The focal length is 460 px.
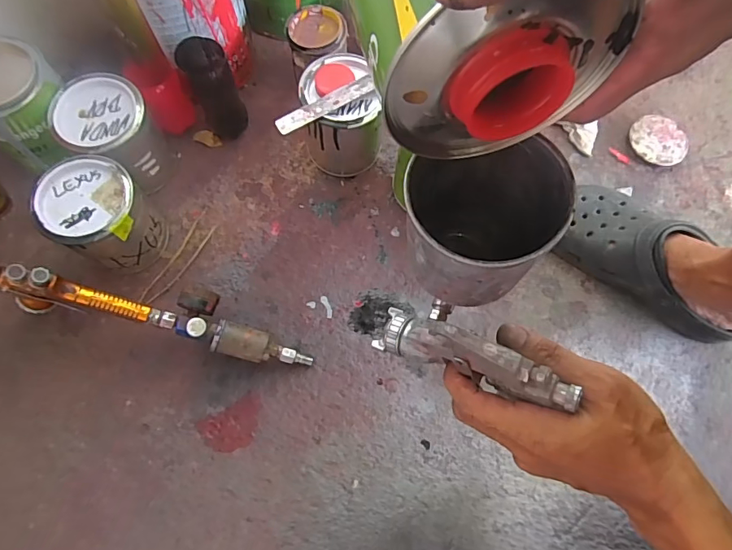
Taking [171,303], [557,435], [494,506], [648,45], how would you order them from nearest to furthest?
[648,45]
[557,435]
[494,506]
[171,303]

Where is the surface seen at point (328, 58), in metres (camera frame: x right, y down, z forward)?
(-0.045, -0.256, 0.542)

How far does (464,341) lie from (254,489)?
1.162 ft

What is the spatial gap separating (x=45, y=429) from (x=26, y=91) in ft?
1.247

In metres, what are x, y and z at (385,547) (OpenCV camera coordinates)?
(0.020, 0.288, 0.484)

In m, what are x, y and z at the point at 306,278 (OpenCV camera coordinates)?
(-0.075, 0.005, 0.576)

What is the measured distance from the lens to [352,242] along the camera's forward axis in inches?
23.32

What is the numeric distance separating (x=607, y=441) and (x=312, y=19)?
0.559 m

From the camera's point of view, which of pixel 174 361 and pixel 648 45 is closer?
pixel 648 45

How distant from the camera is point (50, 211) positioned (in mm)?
482

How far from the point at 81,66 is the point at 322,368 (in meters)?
0.565

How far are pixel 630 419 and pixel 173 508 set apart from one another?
459 millimetres

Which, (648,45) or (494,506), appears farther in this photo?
(494,506)

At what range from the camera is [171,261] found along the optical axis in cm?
58.2

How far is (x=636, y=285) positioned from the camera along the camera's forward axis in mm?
539

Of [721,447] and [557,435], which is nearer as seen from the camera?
[557,435]

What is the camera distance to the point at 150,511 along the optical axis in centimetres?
49.4

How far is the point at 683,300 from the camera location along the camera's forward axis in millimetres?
516

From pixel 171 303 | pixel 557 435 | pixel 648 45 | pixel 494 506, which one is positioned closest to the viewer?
pixel 648 45

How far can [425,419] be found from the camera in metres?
0.525

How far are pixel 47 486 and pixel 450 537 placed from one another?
0.445 m

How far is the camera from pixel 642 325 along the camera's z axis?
22.28 inches

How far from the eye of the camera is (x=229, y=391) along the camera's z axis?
1.756ft
